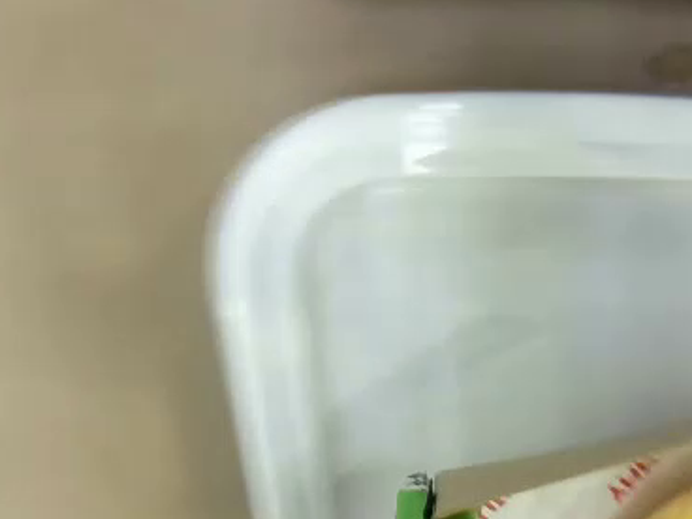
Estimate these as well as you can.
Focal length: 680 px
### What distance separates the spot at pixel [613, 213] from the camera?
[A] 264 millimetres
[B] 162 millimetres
B

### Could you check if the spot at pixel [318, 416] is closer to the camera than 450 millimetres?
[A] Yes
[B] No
A

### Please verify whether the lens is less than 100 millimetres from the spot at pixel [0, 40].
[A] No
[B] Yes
A

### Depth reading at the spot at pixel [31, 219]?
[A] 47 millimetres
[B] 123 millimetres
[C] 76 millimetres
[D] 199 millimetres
D

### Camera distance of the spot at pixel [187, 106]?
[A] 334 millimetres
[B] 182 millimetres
B

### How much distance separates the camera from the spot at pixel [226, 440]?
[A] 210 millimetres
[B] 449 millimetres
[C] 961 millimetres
A

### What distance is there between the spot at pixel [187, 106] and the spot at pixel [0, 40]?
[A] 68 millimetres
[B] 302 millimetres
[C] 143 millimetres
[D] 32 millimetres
A

